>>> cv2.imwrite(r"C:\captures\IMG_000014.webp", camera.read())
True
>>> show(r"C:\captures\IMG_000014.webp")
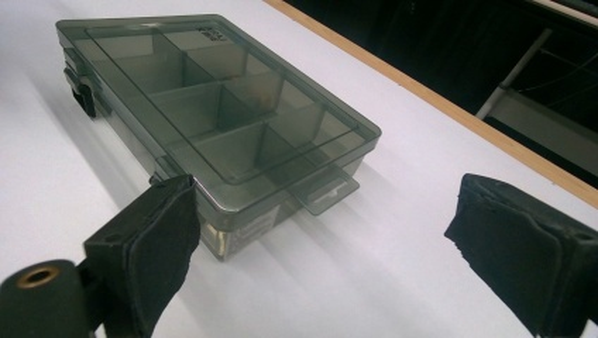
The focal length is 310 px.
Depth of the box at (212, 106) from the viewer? 219 millimetres
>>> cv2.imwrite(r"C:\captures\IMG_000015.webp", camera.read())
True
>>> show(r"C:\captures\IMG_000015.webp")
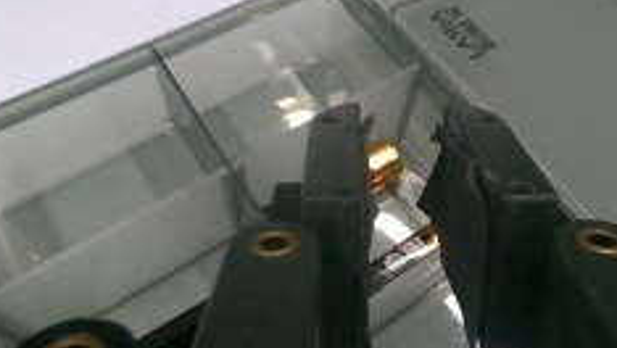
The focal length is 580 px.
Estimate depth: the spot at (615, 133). 203 millimetres
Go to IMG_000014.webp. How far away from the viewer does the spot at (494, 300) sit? 194 millimetres
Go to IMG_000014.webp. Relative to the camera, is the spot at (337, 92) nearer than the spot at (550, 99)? yes
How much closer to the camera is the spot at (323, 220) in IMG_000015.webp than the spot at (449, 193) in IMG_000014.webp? 183 millimetres
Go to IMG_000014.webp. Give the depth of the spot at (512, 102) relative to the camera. 1423 millimetres
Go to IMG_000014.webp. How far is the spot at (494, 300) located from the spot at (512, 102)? 1561 millimetres
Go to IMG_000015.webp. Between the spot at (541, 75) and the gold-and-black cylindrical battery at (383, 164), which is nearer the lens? the gold-and-black cylindrical battery at (383, 164)
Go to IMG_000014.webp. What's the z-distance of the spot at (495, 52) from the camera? 1715 millimetres
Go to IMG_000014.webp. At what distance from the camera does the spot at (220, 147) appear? 173 millimetres
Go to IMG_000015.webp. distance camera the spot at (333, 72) 217 millimetres
